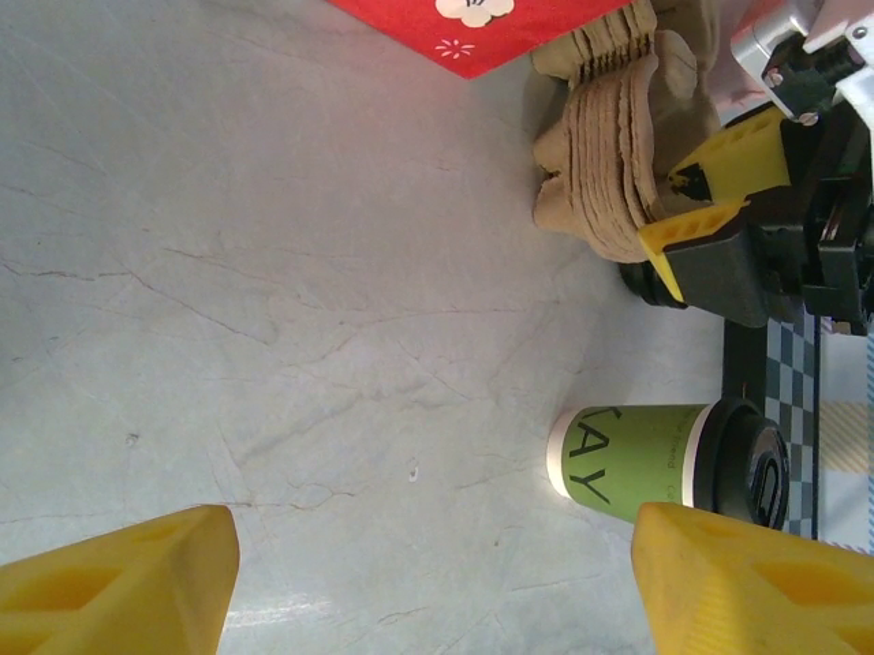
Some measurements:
If a left-to-right scan line sweeps across the photo, does it pass the gripper before or after the olive-green paper coffee cup at (714,457)?
before

When laying out callouts, which side of the olive-green paper coffee cup at (714,457), left or right, is nearer the gripper?
left

Reading the camera's view from left to right, is the gripper reached after the black lid at (742,463)?
no

